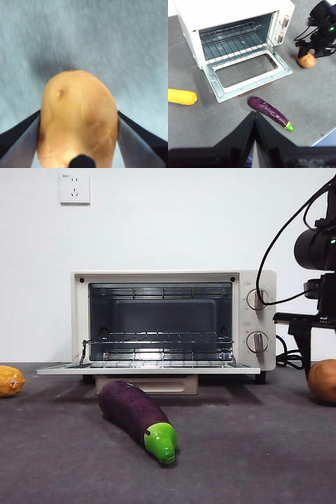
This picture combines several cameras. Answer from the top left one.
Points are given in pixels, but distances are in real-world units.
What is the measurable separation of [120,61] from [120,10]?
45 millimetres

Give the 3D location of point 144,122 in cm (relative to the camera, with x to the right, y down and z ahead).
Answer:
(6.0, 3.9, 16.1)

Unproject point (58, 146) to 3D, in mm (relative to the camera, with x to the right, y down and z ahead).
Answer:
(-15, 36, 90)

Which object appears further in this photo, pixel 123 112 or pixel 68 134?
pixel 123 112

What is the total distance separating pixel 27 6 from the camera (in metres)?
0.15

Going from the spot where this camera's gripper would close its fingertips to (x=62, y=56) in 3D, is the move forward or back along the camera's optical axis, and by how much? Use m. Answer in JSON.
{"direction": "forward", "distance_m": 0.019}

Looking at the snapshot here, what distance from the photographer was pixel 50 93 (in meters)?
0.10

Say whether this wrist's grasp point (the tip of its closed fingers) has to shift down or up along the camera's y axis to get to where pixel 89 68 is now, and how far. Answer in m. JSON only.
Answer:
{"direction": "up", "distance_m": 0.041}

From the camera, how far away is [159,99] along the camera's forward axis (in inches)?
6.16

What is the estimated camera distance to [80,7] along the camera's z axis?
14.4 centimetres

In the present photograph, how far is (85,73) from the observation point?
11.3 centimetres

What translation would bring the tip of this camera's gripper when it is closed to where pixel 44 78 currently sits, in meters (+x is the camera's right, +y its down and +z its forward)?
(-0.036, -0.031, 0.023)

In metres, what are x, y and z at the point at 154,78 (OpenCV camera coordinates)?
(0.068, -0.006, 0.153)

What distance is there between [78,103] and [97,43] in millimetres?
77

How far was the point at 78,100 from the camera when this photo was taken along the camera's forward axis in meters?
0.09

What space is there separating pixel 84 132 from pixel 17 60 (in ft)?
0.34

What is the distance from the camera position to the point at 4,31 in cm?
15.0

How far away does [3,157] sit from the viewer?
0.07m

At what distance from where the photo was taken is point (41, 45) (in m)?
0.15

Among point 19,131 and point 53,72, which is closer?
point 19,131

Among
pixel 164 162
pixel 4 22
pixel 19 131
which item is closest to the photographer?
pixel 164 162

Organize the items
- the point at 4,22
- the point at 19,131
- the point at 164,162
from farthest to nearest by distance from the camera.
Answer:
the point at 4,22 → the point at 19,131 → the point at 164,162

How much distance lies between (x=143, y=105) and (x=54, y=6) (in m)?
0.13

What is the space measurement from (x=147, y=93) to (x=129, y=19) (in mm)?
71

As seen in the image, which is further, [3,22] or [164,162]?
[3,22]

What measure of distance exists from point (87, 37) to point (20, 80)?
0.261 feet

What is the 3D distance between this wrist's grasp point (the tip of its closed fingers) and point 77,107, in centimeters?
4.4
